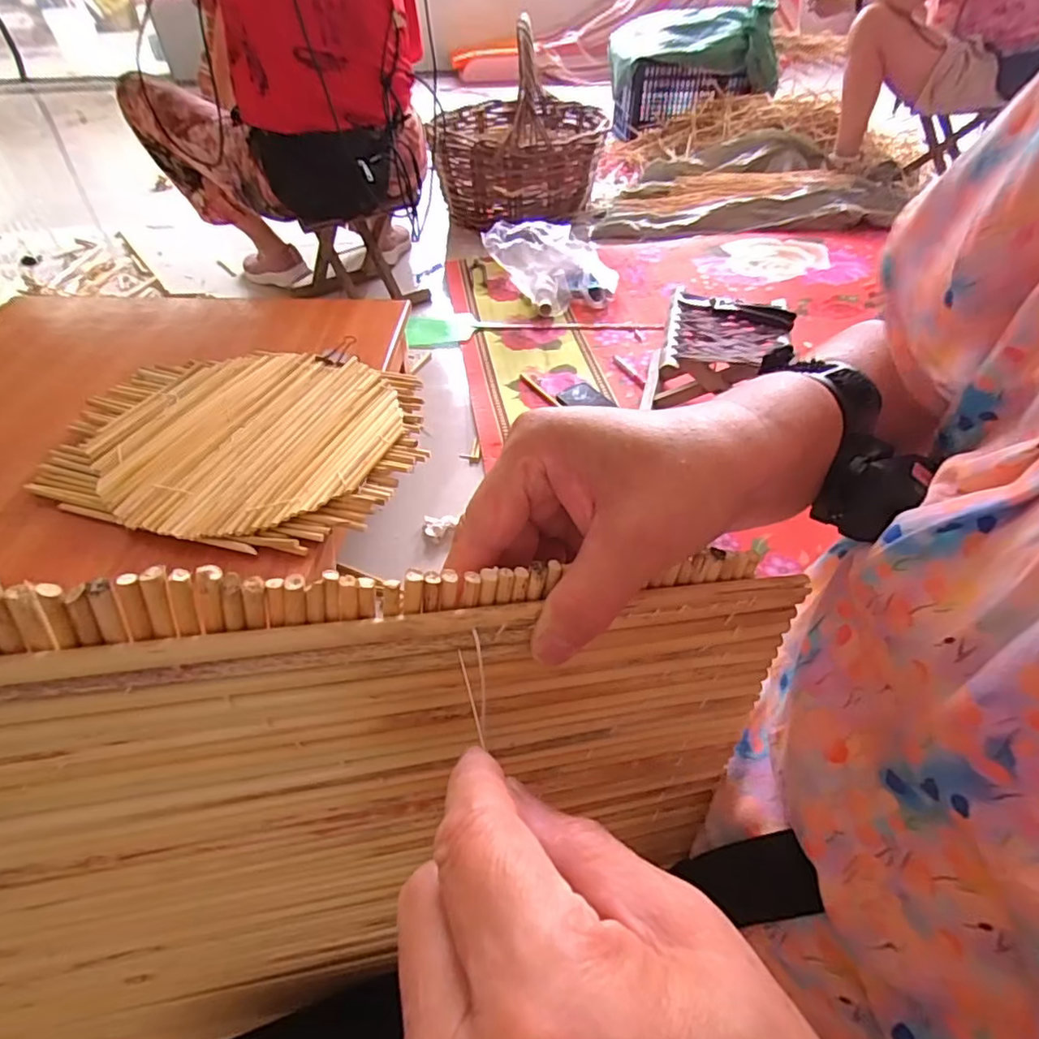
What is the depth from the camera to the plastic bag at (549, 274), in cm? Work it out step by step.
Opposite edges: (482, 236), (616, 290)
True span parallel to the image plane: about 33.9 cm
Apparent span = sqrt((616 - 482)^2 + (290 - 236)^2) = 144 px
Focal length: about 580 px
Distance from the camera = focal length * true span / apparent span = 580 * 33.9 / 144 = 136.5 cm
